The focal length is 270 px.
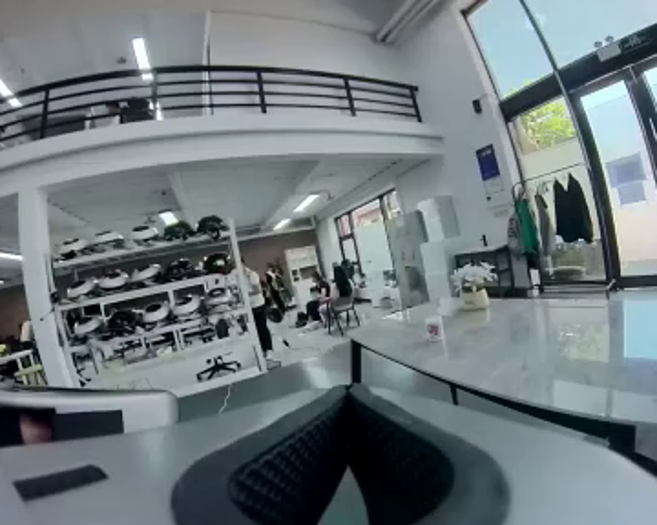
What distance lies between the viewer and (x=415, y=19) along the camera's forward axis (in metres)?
3.346

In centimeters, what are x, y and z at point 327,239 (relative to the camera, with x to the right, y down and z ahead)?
(-2.7, -53.8, 653.8)

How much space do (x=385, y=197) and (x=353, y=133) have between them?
2603mm

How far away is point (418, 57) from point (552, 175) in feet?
9.743

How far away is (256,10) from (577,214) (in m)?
4.875

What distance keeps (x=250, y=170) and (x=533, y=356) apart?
13.030 feet

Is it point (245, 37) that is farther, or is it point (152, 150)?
point (245, 37)

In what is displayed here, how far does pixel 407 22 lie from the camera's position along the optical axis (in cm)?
343.8

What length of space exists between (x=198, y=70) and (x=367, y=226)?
460.0cm

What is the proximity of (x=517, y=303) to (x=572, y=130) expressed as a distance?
3043 mm

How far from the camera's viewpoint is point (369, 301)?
654.6 centimetres

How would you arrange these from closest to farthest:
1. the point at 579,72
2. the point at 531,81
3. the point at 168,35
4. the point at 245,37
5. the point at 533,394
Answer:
1. the point at 533,394
2. the point at 579,72
3. the point at 531,81
4. the point at 245,37
5. the point at 168,35

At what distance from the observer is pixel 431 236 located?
4.104 m

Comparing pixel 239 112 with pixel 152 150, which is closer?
pixel 152 150

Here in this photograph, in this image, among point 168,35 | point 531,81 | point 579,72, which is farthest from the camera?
point 168,35

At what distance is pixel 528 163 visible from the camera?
2.976 metres

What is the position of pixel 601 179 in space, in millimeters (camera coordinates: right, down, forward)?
(3039, -924, 2186)

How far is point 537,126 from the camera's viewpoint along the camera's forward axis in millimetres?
2741

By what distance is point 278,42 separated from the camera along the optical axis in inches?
127.07

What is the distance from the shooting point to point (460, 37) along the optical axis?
3.053 metres

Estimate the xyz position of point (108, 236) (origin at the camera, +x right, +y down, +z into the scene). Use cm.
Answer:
(-219.4, -24.8, 238.3)

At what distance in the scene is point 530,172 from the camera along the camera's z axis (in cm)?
298.2

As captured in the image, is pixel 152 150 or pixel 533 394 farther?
pixel 152 150
